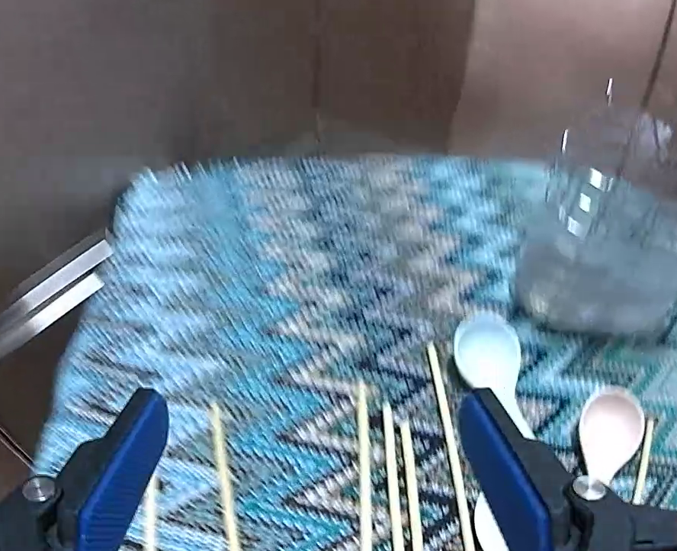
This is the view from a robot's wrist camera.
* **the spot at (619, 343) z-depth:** 13 inches
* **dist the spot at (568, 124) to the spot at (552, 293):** 34 inches
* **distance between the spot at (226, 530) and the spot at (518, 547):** 7 inches
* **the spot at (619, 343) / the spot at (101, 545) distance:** 15 inches
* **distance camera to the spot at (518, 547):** 3 inches
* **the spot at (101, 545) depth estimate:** 3 inches
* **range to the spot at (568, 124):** 38 inches
